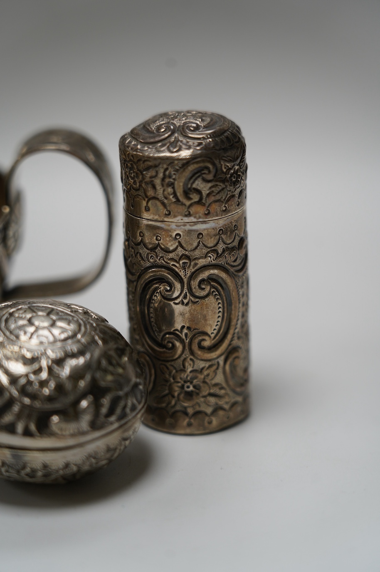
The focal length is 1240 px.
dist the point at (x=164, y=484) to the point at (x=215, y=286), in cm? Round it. 4 cm.
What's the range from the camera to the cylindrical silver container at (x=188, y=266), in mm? 272 mm.
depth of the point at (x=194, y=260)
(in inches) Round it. 11 in.
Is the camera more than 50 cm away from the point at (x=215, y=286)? No.
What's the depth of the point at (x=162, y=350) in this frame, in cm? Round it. 28 cm.
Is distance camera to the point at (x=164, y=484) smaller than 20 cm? No.
